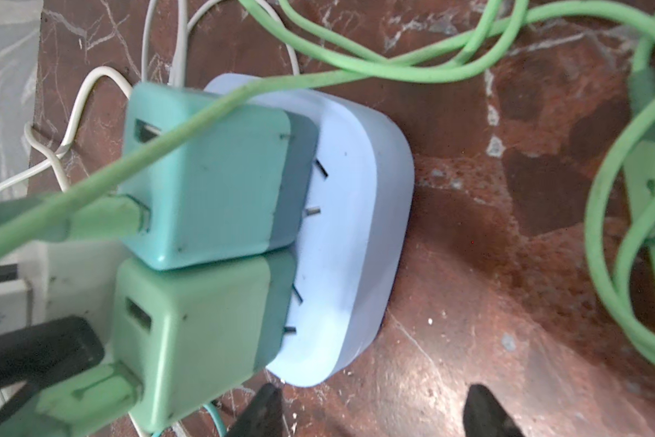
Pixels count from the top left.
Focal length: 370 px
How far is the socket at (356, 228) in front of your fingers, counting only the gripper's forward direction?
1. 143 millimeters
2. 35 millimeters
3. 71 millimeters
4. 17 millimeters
2. 35 millimeters
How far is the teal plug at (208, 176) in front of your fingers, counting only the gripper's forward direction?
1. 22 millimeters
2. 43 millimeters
1. 22 millimeters
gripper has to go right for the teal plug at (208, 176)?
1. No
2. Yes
1. No
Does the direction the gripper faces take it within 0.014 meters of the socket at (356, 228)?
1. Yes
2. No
2. No
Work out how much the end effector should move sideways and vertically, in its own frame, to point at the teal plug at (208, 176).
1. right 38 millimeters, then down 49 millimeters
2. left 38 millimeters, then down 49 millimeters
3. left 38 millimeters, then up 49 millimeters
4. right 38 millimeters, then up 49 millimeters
3. left 38 millimeters, then up 49 millimeters
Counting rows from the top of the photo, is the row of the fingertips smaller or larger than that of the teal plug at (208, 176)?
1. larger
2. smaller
1. larger
